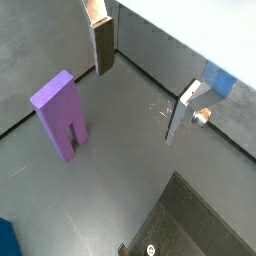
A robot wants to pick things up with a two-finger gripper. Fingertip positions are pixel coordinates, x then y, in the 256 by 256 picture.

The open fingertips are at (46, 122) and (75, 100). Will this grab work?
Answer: No

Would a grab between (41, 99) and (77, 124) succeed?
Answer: Yes

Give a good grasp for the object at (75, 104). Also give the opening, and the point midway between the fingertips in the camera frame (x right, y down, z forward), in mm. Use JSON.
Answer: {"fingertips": [[40, 131], [77, 90]], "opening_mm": 68, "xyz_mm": [-90, -20, 216]}

